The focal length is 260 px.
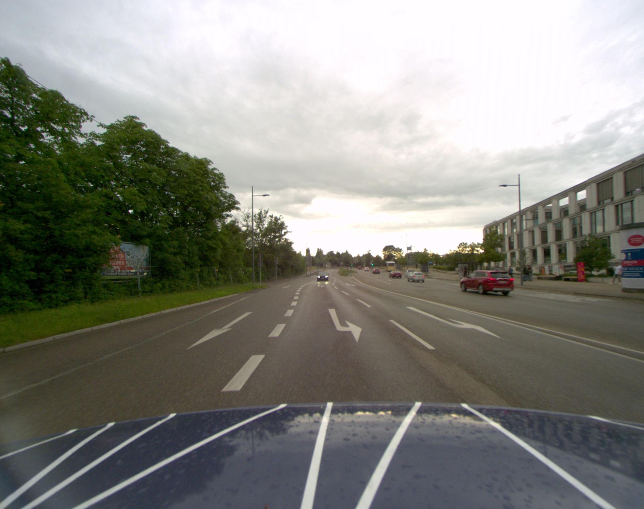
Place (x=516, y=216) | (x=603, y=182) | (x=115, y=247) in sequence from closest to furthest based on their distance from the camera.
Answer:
(x=115, y=247)
(x=603, y=182)
(x=516, y=216)

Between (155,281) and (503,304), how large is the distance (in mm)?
21184

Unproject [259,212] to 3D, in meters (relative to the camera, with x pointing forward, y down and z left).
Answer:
(50.00, -7.70, 11.56)

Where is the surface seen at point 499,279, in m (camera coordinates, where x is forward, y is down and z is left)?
(15.82, 1.61, -11.06)

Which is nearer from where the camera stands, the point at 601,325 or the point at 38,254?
the point at 601,325

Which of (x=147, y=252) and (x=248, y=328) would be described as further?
(x=147, y=252)

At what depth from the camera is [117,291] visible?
1474 cm

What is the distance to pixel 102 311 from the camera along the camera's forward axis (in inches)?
376

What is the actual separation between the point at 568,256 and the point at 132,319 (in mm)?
58774

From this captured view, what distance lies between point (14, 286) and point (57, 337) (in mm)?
5617

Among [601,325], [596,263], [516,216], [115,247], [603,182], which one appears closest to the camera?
[601,325]

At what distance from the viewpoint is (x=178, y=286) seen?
64.5ft

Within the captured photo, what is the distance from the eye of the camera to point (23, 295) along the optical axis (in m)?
10.8

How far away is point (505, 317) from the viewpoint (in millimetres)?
8811

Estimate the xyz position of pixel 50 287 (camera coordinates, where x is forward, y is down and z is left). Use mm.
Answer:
(11770, 1486, 11841)

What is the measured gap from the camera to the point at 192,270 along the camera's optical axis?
74.1 feet

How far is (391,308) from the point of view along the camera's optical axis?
10.7 m

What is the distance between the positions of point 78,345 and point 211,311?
5.17 meters

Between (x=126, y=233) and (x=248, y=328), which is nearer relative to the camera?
(x=248, y=328)

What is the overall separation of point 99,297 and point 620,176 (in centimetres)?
5566

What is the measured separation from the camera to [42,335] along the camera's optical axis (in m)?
6.95

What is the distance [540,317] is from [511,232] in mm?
65830

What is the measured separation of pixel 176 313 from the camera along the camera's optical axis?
11788 mm
